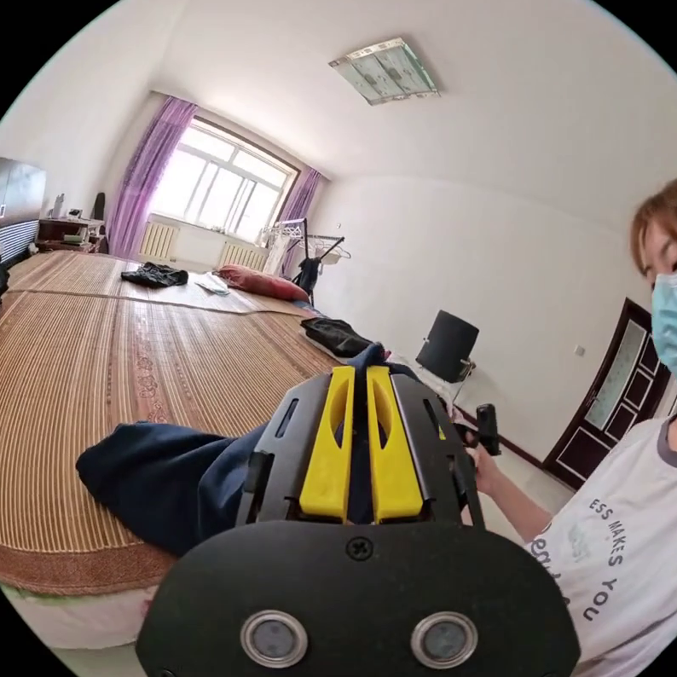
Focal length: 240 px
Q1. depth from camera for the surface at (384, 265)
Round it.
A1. Approx. 4.3m.

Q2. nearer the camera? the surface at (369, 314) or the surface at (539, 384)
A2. The surface at (539, 384).

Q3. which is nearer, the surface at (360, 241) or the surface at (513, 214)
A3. The surface at (513, 214).

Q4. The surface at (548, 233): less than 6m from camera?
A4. Yes.

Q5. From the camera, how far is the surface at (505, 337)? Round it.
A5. Approx. 3.0m.

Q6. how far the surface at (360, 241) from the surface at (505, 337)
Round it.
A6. Approx. 3.2m.

